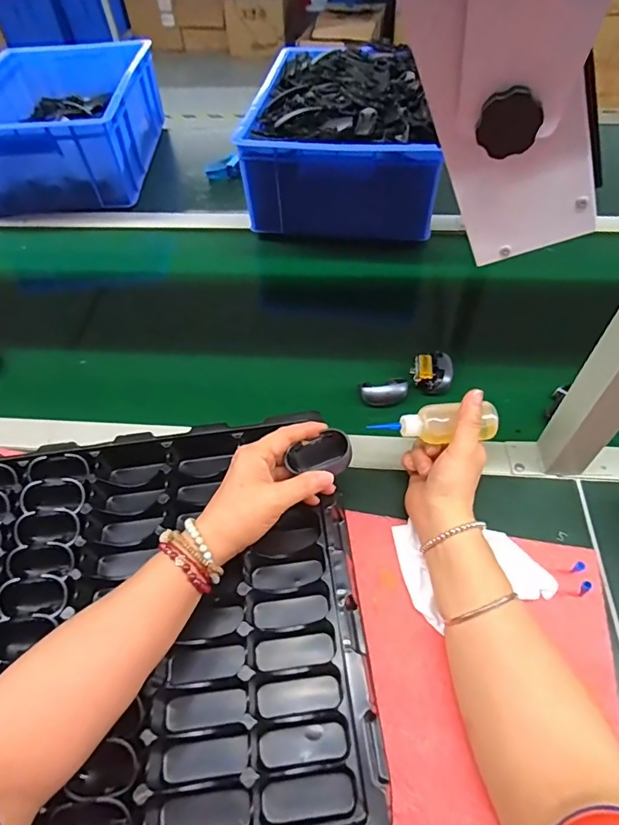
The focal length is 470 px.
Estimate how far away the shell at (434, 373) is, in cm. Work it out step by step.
Endpoints: (434, 352), (433, 395)
Actual span ≈ 5.1 cm
Apparent span = √((434 − 433)² + (395 − 352)²) = 43 px
Distance from the camera = focal length × actual span / apparent span = 470 × 5.1 / 43 = 55.7 cm
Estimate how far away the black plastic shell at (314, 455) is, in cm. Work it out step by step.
Endpoints: (285, 453), (352, 453)
Actual span ≈ 5.9 cm
Apparent span = 352 − 285 = 67 px
Distance from the camera = focal length × actual span / apparent span = 470 × 5.9 / 67 = 41.4 cm
